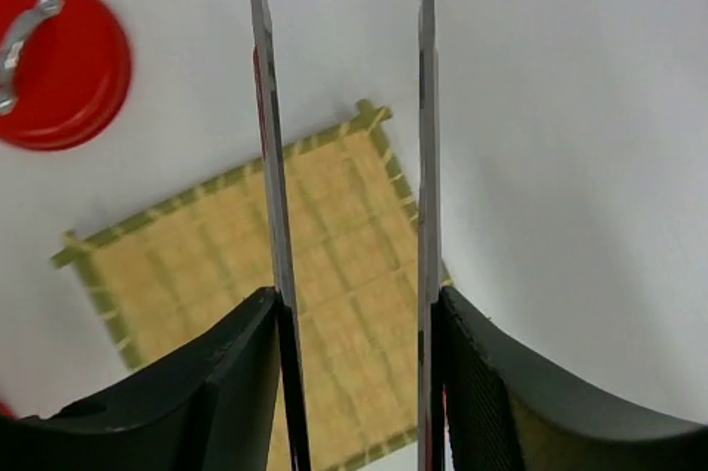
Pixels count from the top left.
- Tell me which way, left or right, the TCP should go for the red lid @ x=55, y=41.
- Left
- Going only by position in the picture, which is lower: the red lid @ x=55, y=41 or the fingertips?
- The fingertips
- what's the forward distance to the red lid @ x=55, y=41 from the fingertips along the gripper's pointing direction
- Around 22.1 centimetres
